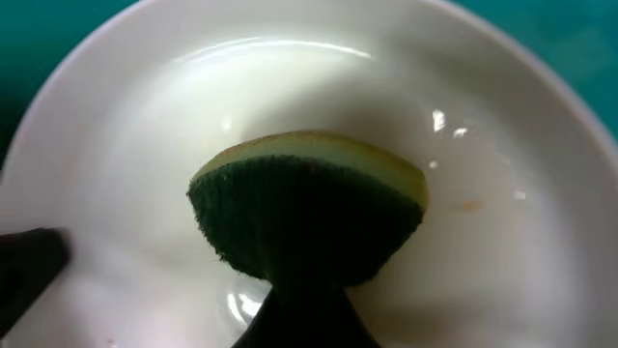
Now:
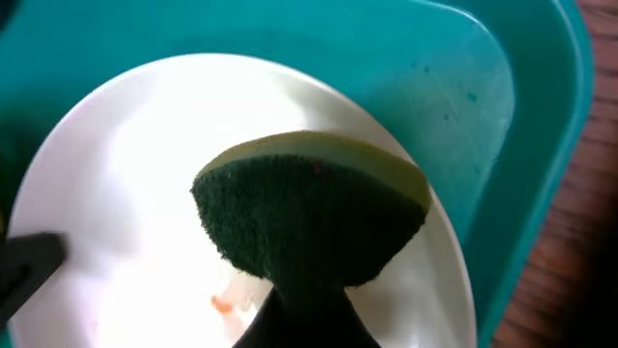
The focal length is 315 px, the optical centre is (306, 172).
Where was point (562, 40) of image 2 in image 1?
out of view
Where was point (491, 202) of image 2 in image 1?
out of view
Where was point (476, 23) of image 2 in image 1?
out of view
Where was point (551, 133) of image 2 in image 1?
out of view
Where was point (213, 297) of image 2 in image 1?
hidden
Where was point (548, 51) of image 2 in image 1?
out of view
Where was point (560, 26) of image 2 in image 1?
out of view
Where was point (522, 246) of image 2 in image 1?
out of view
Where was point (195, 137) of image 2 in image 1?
[237, 97]
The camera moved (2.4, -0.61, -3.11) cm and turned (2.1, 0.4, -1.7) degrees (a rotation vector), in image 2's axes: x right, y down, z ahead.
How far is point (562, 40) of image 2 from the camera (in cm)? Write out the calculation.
Match in image 1: out of view, so can't triangulate
Depth ~ 9.2 cm
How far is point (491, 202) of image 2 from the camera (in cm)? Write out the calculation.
Match in image 1: out of view, so can't triangulate
Depth ~ 10.8 cm
